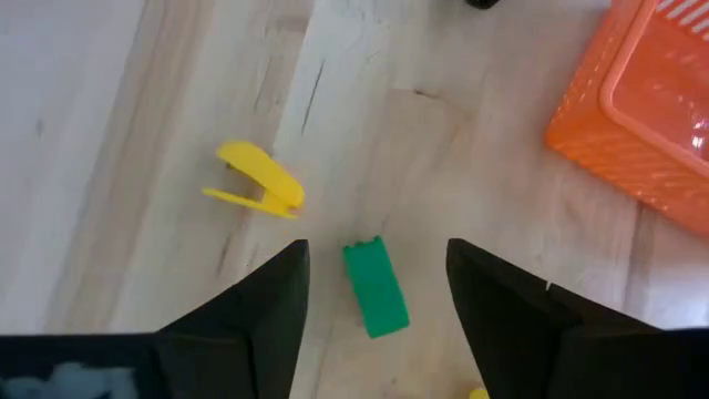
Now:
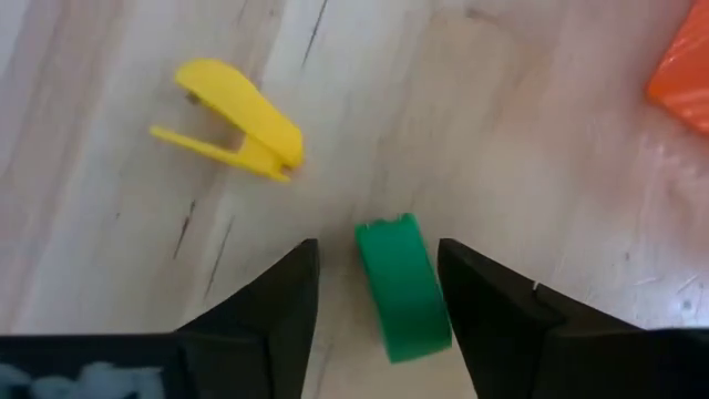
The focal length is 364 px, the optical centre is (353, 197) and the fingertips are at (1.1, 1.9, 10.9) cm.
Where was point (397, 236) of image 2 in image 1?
[371, 253]
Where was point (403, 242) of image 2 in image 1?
[375, 257]
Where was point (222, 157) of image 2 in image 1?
[249, 205]
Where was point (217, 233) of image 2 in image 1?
[247, 256]
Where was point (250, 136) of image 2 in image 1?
[268, 190]
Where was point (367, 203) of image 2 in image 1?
[350, 230]
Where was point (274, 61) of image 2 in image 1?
[280, 134]
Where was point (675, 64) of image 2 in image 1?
[561, 121]
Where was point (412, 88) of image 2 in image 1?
[377, 148]
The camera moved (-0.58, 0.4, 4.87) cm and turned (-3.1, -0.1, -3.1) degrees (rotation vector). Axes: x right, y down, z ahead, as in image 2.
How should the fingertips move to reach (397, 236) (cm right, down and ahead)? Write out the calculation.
Match in image 1: (371, 253)
Lens distortion: small
Without the rotation = (371, 253) rotated by (3.1, 0.1, 3.1) degrees = (369, 234)
Disparity in x = 369 - 397 = -28 px
Pixels from centre = 369 - 353 = 16 px
Depth = (focal length * move right - pixels from centre * move ahead) / disparity = (364 * (-0.58) - 16 * 4.87) / (-28) = (-211.12 - 77.92) / (-28) = -289.04 / (-28) = 10.3 cm
Right of the camera = (x - centre x) * depth / focal length = (397 - 353) * 10.3 / 364 = 1.2 cm
Down from the camera = (y - centre y) * depth / focal length = (236 - 197) * 10.3 / 364 = 1.1 cm
From the fingertips = (right, down, depth) - fingertips = (1.2, 1.1, 10.3) - (1.1, 1.9, 10.9) = (0.1, -0.8, -0.6) cm
Would the fingertips close on that exact spot? yes
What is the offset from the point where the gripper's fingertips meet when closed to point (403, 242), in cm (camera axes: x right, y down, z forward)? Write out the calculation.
Match in image 1: (375, 257)
Lens distortion: small
Without the rotation = (375, 257) rotated by (3.1, 0.1, 3.1) degrees = (373, 238)
Disparity in x = 373 - 403 = -30 px
Pixels from centre = 373 - 353 = 20 px
Depth = (focal length * move right - pixels from centre * move ahead) / disparity = (364 * (-0.58) - 20 * 4.87) / (-30) = (-211.12 - 97.4) / (-30) = -308.52 / (-30) = 10.3 cm
Right of the camera = (x - centre x) * depth / focal length = (403 - 353) * 10.3 / 364 = 1.4 cm
Down from the camera = (y - centre y) * depth / focal length = (242 - 197) * 10.3 / 364 = 1.3 cm
From the fingertips = (right, down, depth) - fingertips = (1.4, 1.3, 10.3) - (1.1, 1.9, 10.9) = (0.3, -0.6, -0.6) cm
Would the fingertips close on that exact spot? yes
